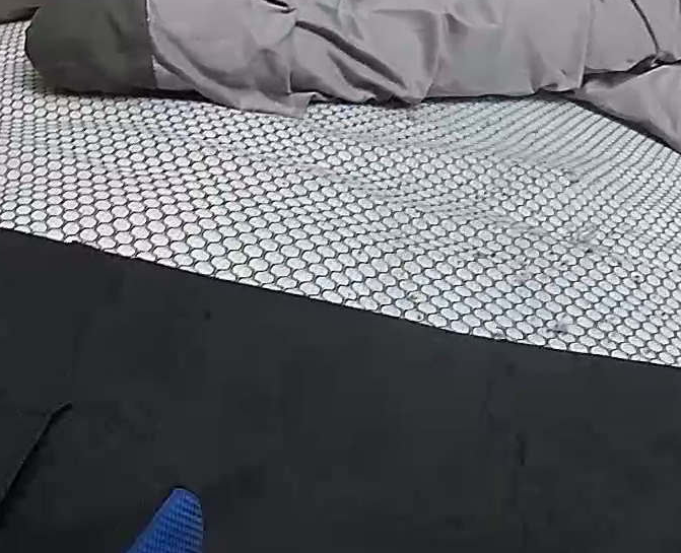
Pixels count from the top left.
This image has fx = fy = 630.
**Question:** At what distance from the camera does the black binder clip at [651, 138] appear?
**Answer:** I don't see the black binder clip anywhere in the frame.

**Question:** How far into the scene is point [223, 347], counting from the camera?
**Answer:** Looks like 9.1 inches.

**Question:** Which sits in front relative to the camera, point [95, 383] or the honeycomb-patterned sheet at [377, 196]?
**Answer:** Point [95, 383] is closest.

**Question:** Which one is less deep in the scene, point [396, 168] or point [63, 341]?
**Answer:** Point [63, 341] is nearer.

